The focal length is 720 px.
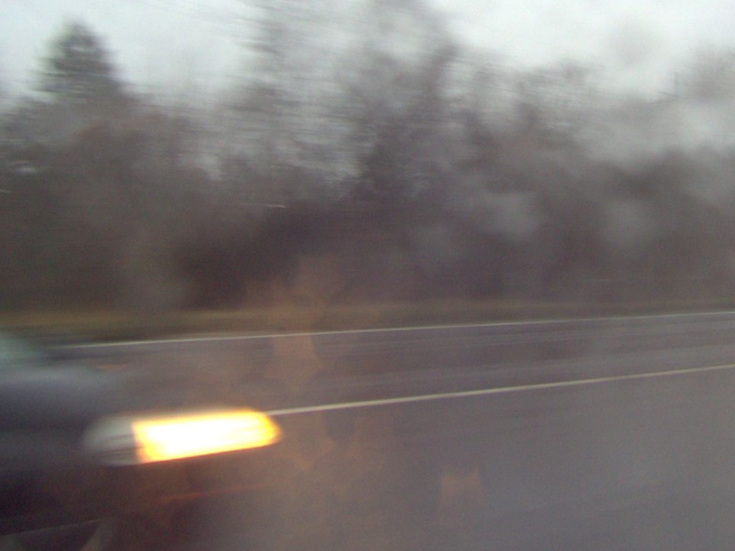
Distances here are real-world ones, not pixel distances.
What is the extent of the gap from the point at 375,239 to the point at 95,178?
8710 millimetres

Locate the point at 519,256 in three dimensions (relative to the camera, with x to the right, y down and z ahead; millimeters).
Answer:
(4410, -518, 20726)

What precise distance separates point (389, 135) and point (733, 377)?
49.3ft

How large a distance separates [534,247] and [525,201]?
6.29ft

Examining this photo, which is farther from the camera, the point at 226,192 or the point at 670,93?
the point at 670,93

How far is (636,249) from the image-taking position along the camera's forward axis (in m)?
26.9

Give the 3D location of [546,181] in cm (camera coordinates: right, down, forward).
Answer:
(542, -273, 2144)

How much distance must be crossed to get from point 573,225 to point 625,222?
1453cm

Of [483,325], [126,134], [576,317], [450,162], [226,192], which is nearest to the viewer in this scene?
[483,325]

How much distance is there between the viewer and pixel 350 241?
17686 millimetres

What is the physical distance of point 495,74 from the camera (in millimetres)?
19849

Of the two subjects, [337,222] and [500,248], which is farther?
[500,248]

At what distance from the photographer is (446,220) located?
21926 mm

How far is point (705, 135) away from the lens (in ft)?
108

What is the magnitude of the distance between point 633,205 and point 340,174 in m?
13.0

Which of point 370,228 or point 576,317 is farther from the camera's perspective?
point 370,228

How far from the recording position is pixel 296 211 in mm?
18828

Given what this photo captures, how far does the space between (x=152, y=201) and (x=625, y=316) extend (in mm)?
10457

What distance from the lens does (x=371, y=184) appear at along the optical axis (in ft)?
68.1

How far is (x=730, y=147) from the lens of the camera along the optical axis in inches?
1251

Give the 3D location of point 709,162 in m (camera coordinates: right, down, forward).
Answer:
(16.26, -5.12, 33.00)

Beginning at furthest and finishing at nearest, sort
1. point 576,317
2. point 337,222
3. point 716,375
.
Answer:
point 337,222 → point 576,317 → point 716,375

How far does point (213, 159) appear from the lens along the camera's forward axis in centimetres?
2002
